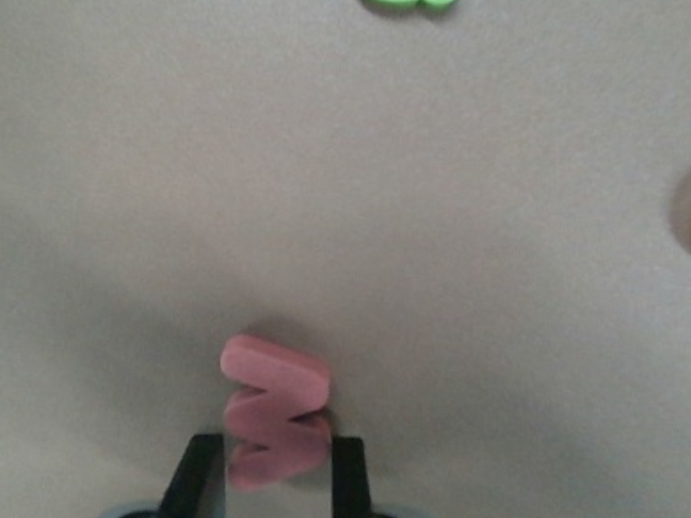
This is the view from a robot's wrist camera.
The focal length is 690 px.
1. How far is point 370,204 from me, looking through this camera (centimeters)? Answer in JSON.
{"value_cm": 15.3}
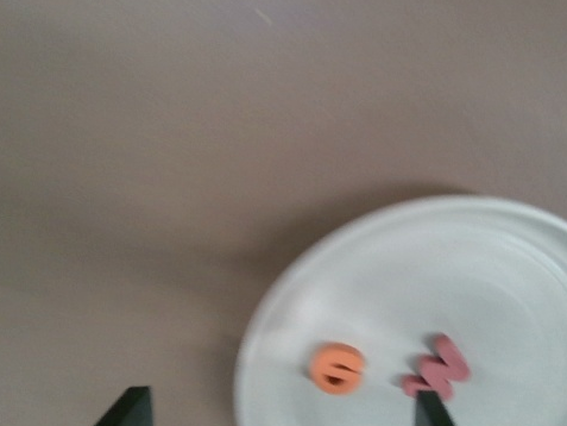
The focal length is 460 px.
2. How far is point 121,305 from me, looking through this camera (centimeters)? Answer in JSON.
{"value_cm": 23.6}
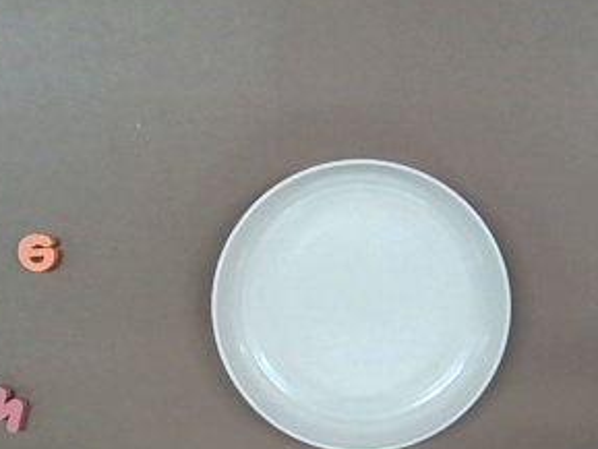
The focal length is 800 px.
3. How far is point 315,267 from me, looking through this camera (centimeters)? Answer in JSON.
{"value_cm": 54.7}
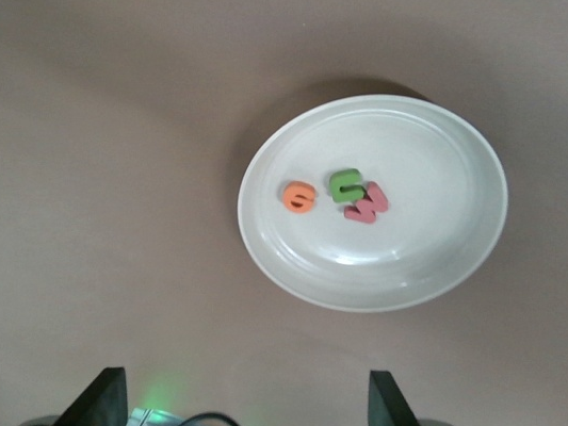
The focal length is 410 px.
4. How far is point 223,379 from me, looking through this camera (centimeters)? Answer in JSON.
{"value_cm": 49.8}
